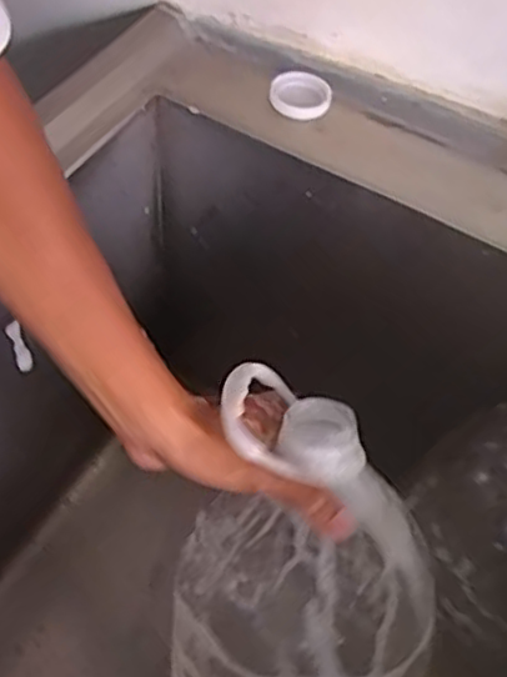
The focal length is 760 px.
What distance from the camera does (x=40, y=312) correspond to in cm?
40.3

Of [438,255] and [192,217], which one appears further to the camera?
[192,217]

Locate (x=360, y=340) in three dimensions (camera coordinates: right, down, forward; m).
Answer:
(0.084, 0.001, 0.601)

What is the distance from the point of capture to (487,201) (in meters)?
0.539

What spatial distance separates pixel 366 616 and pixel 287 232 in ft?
0.954

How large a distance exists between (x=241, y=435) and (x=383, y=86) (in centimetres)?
30.4

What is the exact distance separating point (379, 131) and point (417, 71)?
52 millimetres

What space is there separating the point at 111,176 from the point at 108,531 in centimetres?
38.0

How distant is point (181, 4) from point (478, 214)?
0.944 ft

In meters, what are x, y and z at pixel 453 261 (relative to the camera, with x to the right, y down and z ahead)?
(0.138, -0.053, 0.520)

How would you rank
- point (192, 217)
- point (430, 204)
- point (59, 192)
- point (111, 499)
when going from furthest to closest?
1. point (111, 499)
2. point (192, 217)
3. point (430, 204)
4. point (59, 192)

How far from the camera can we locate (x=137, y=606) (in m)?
0.734

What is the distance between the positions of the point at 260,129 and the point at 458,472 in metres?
0.282

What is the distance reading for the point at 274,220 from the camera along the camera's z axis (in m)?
0.596

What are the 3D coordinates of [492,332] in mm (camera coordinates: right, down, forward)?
(164, -4, 523)

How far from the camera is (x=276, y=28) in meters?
0.576

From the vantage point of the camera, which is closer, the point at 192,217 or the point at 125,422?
the point at 125,422

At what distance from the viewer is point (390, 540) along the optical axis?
447mm

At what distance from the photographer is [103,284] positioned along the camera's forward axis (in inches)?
16.28

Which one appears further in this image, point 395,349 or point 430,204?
point 395,349

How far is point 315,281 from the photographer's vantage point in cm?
60.6

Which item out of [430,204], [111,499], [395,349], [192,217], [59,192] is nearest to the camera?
[59,192]

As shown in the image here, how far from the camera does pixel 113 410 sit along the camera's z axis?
0.428 m
